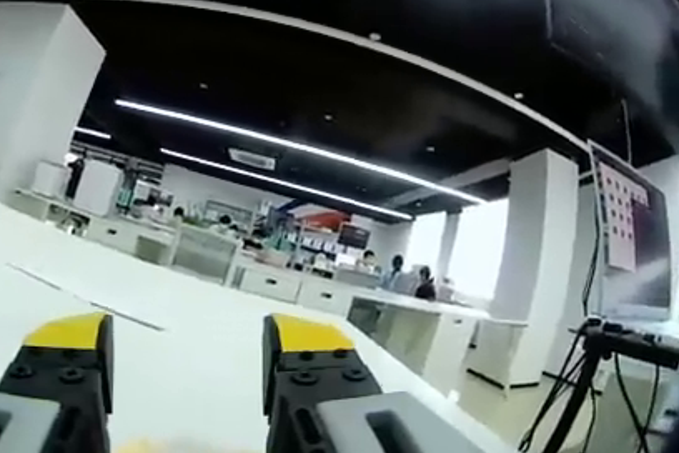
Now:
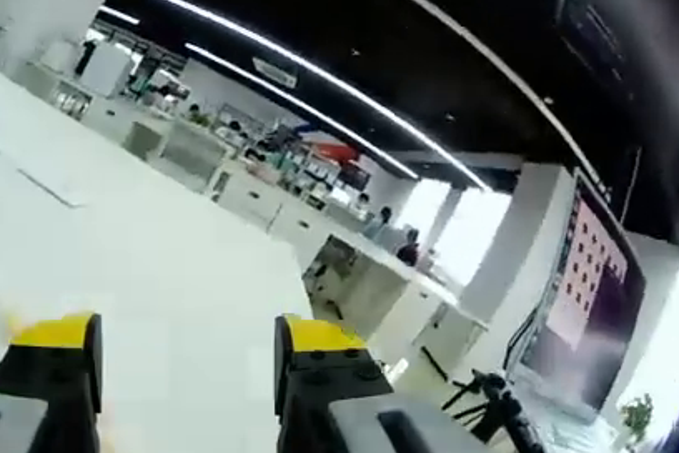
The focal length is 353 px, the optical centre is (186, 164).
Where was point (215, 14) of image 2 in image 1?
[186, 113]
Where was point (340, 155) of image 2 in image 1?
[332, 221]
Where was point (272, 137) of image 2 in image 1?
[261, 223]
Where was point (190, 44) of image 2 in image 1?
[165, 148]
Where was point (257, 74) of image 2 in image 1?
[234, 164]
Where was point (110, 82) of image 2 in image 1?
[105, 201]
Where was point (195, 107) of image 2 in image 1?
[180, 210]
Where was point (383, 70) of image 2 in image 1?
[358, 127]
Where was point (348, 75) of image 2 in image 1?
[324, 142]
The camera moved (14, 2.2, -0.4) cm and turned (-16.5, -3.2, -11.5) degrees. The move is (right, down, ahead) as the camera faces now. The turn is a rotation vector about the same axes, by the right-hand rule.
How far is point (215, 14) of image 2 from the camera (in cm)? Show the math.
Match in image 1: (186, 113)
Lens distortion: too large to triangulate
Depth by eye ≈ 432.6 cm
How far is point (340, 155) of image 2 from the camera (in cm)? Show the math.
Match in image 1: (332, 221)
Lens distortion: too large to triangulate
Depth by eye ≈ 453.9 cm
